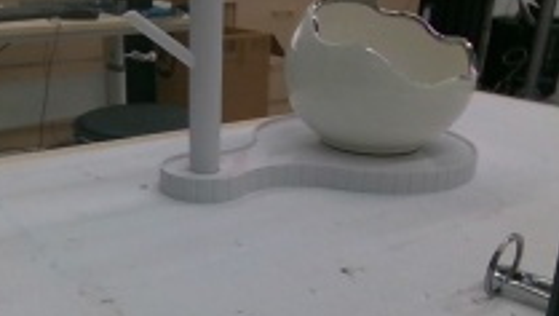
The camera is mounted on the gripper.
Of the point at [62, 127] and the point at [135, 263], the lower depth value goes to the point at [135, 263].
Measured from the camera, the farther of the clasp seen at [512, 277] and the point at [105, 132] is the point at [105, 132].
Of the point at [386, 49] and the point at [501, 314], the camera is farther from the point at [386, 49].
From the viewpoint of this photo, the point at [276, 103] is 272 centimetres away.
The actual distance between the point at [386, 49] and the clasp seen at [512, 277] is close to 25 centimetres.
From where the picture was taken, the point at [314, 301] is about 25 centimetres away.
